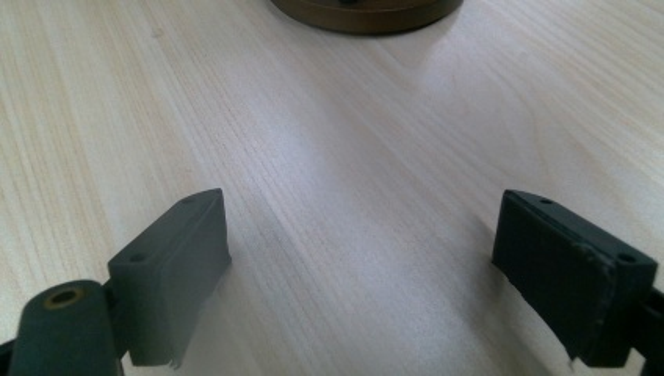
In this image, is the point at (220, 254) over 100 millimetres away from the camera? no
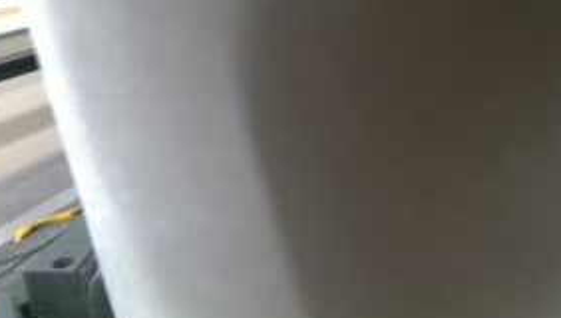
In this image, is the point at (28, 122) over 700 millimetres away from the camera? yes
